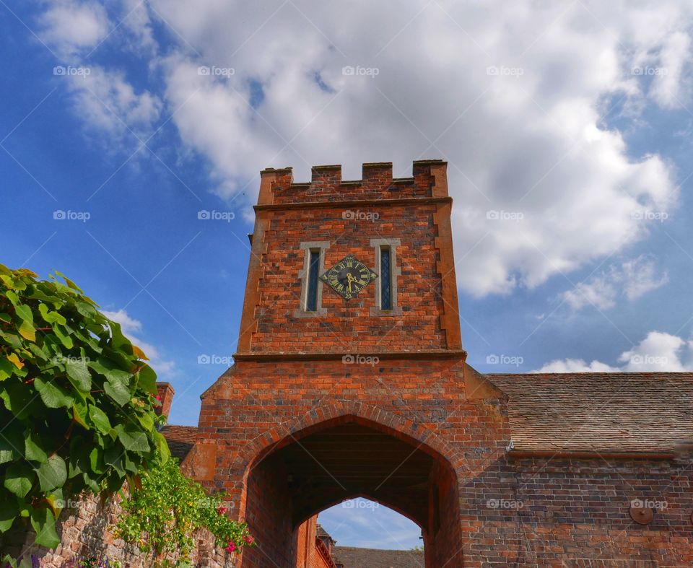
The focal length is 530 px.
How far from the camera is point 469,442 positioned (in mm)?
8758

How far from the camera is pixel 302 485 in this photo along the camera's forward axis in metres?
13.3

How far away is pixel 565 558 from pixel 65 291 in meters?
7.68

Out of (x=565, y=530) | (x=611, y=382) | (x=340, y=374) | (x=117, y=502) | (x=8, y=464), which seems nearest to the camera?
(x=8, y=464)

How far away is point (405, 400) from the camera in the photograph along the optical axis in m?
9.20

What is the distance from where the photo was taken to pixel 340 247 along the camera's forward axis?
36.9 feet

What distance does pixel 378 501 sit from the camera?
1452cm

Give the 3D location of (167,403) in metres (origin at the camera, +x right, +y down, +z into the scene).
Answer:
(-5.05, 3.39, 14.87)

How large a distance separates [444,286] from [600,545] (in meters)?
5.00

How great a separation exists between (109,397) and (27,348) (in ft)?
2.87

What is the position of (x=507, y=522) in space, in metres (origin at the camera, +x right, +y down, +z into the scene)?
(2.47, 3.66, 8.07)

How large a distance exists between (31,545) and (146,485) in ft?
4.95

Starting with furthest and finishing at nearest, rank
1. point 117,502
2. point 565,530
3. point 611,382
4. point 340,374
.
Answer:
1. point 611,382
2. point 340,374
3. point 565,530
4. point 117,502

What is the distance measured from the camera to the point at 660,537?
7.88 meters

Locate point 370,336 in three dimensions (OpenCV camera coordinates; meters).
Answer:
(0.46, 1.00, 10.02)

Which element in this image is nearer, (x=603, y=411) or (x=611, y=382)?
(x=603, y=411)

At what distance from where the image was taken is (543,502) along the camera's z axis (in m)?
8.18

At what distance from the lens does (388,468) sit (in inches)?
505

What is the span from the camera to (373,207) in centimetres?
1168

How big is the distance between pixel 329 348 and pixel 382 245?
2.64m

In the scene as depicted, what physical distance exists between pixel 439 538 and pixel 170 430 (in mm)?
7657

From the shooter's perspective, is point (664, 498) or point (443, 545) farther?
point (443, 545)

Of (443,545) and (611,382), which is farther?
(611,382)
